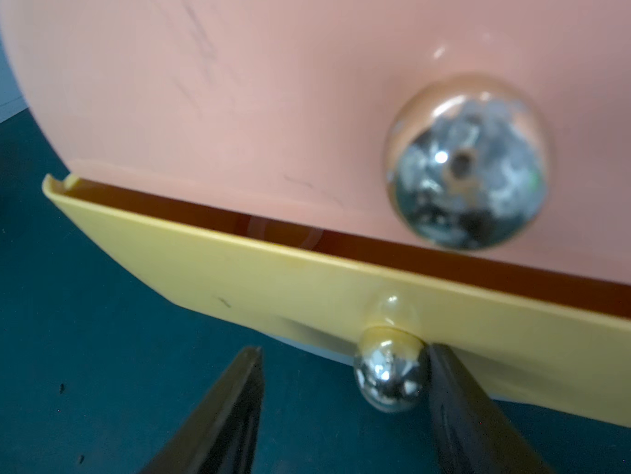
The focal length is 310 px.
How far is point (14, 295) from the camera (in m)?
0.261
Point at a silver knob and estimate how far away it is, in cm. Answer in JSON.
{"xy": [390, 365], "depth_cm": 8.3}
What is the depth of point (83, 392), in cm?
21.8
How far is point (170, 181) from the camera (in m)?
0.068
